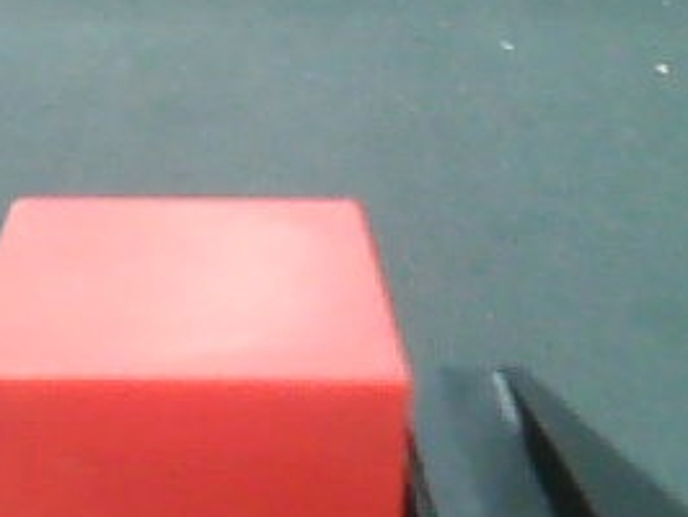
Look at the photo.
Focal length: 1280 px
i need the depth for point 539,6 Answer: About 89 centimetres.
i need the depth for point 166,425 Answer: About 9 centimetres.
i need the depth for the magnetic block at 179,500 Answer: About 10 centimetres.
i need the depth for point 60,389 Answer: About 9 centimetres.
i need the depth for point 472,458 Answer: About 11 centimetres.
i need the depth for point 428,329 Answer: About 56 centimetres.
